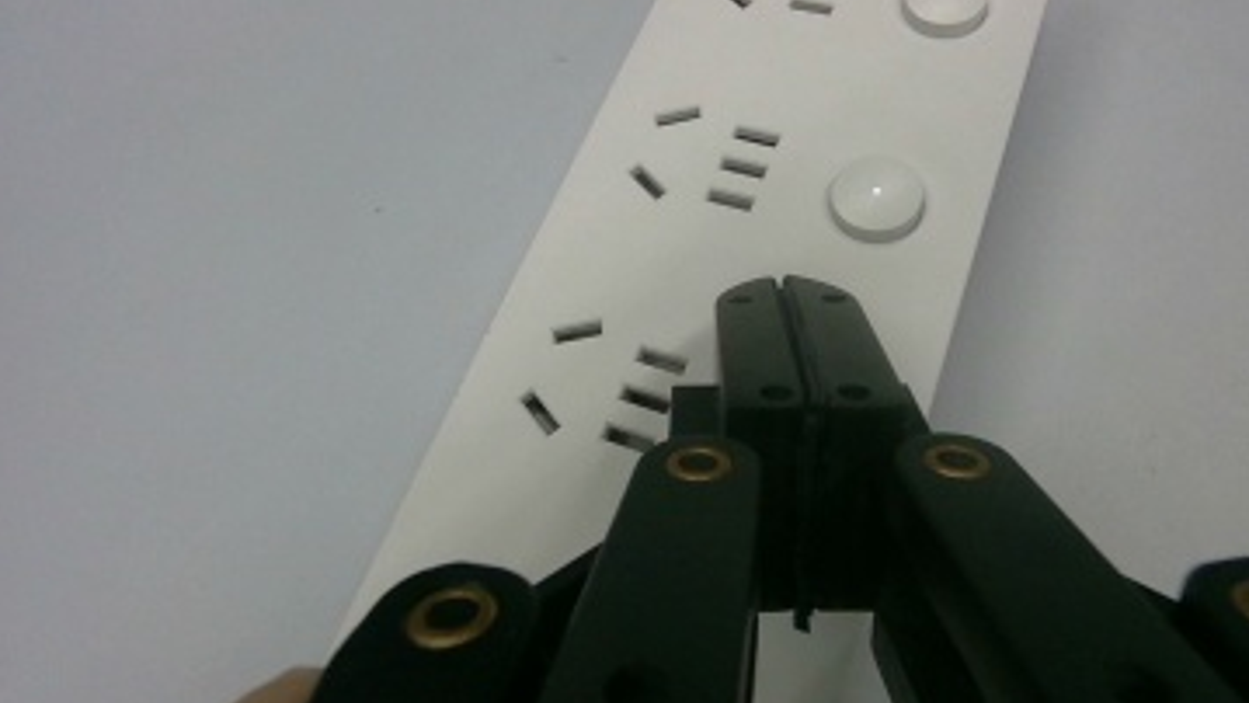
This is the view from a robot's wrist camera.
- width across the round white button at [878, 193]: 1.4 cm.
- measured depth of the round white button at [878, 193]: 11.7 cm.
